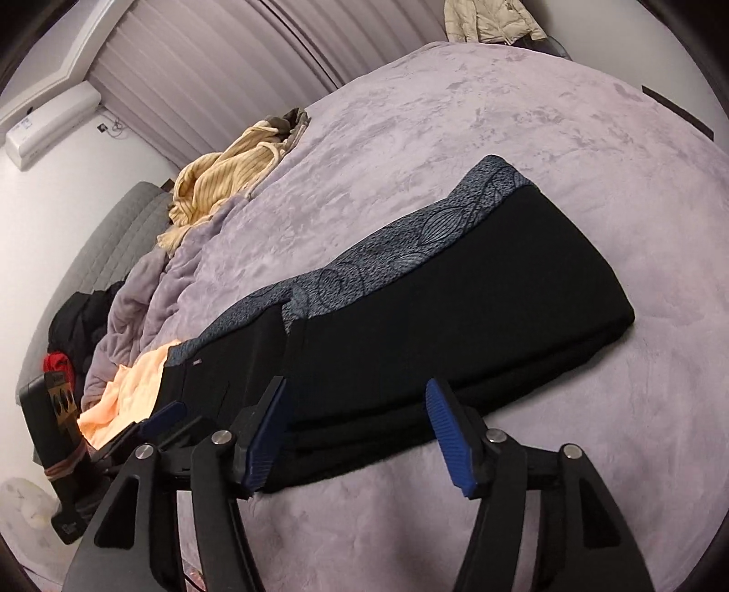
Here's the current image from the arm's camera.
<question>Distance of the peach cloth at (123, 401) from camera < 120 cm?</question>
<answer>yep</answer>
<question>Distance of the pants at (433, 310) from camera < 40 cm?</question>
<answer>yep</answer>
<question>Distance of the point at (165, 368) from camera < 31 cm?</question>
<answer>nope</answer>
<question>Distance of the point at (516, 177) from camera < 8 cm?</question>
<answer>nope</answer>
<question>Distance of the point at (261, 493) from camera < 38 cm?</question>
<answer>yep</answer>
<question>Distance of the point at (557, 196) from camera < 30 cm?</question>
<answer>yep</answer>
